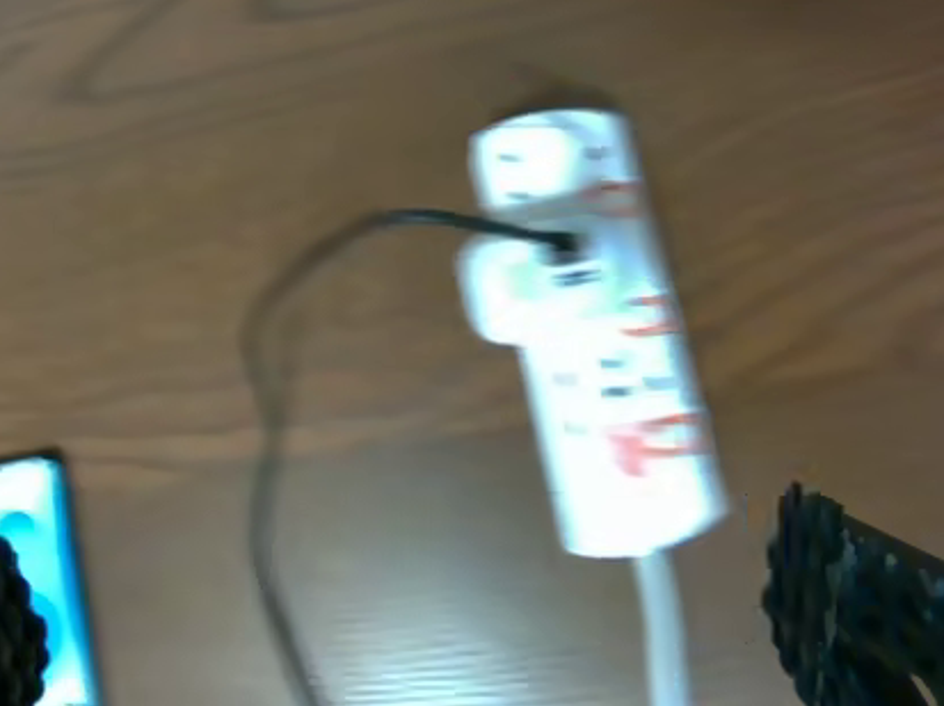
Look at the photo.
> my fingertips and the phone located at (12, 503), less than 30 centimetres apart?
no
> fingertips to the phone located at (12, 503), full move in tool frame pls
left by 22.0 centimetres, then down by 21.4 centimetres, then forward by 28.3 centimetres
